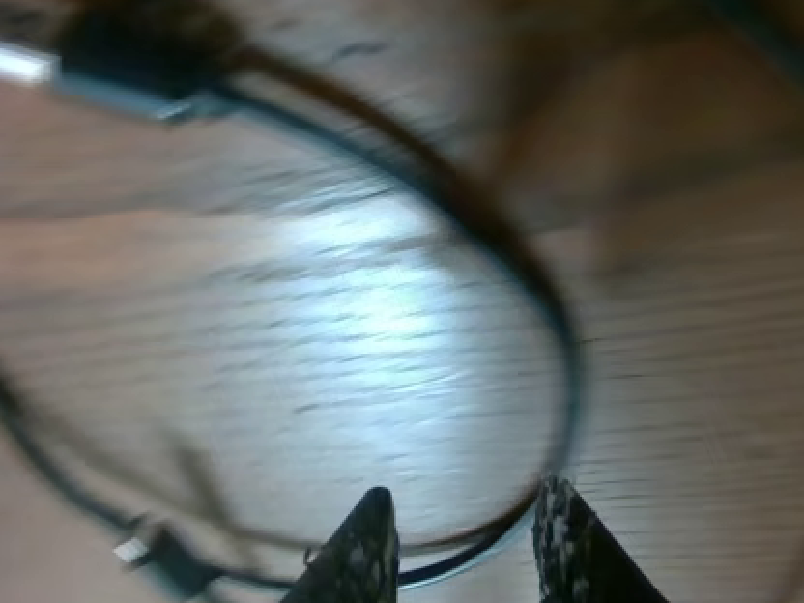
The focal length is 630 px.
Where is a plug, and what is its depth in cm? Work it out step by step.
Pixel: (89, 55)
Edges: (71, 94), (94, 10)
Size in pixels = √((94 − 71)² + (94 − 10)²) = 87 px
True size ≈ 1.4 cm
Depth = focal length × true size / size in pixels = 630 × 1.4 / 87 = 10.1 cm
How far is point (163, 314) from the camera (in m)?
0.13
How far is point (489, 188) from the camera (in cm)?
10.8
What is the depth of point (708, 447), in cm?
13.8
